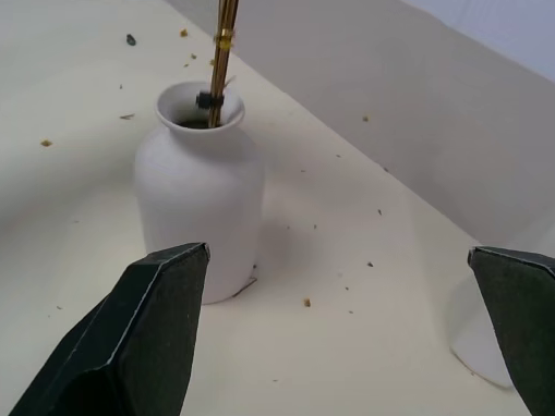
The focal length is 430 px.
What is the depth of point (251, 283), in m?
0.316
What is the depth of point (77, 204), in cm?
33.2
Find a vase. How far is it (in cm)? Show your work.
Position in the image: (198, 175)
Opposite edges: (135, 192), (262, 192)
Apparent size = 262 − 135 = 127 px
Actual size ≈ 7.0 cm
Depth = focal length × actual size / apparent size = 430 × 7.0 / 127 = 23.7 cm
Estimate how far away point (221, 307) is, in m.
0.299
